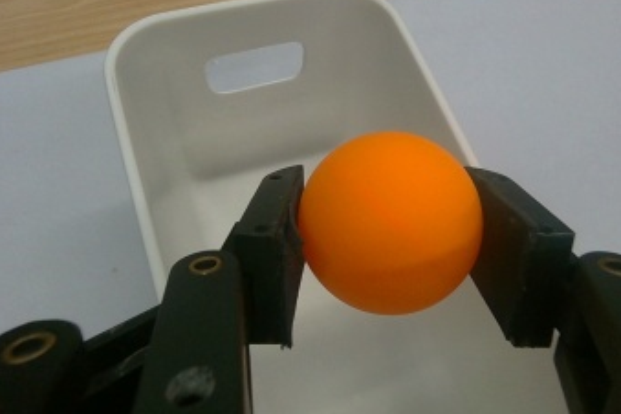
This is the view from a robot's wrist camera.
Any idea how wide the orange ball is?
about 1.6 inches

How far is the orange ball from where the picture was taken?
about 3.2 inches

